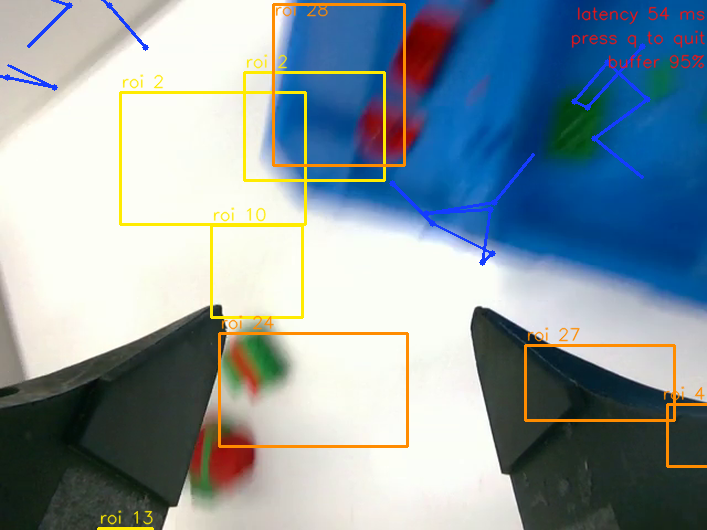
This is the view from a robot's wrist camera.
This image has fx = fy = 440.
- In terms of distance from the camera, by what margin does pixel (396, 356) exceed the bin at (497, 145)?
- 16.4 cm
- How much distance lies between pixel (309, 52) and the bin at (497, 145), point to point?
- 15.6 cm
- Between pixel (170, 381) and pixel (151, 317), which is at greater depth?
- pixel (151, 317)
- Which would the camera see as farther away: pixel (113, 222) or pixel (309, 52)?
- pixel (113, 222)
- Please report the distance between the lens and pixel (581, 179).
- 31.7 cm
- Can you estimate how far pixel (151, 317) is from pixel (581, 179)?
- 50.4 cm
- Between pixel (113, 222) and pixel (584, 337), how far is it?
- 56.0 cm
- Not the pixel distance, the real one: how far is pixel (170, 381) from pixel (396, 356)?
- 30.9 cm
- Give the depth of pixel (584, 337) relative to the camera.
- 32.9 cm
